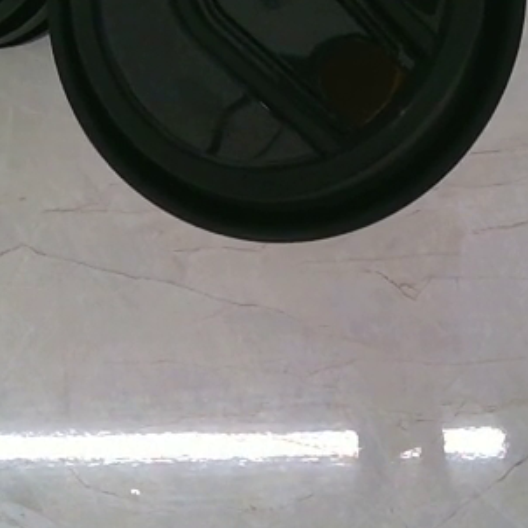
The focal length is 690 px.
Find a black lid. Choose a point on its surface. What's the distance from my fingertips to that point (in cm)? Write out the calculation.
Where the fingertips would meet: at (279, 516), depth ≈ 9.3 cm
Black lid: at (289, 11), depth ≈ 11.7 cm
Ahead = object depth − fingertip depth = 11.7 − 9.3 = 2.4 cm
Right of the fingertips ≈ 0.2 cm
Down from the fingertips ≈ -7.7 cm
Total distance = √(ahead² + right² + down²) = √(2.4² + 0.2² + (-7.7)²) = 8.1 cm
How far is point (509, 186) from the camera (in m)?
0.234
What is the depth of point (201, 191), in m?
0.127
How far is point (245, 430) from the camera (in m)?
0.261
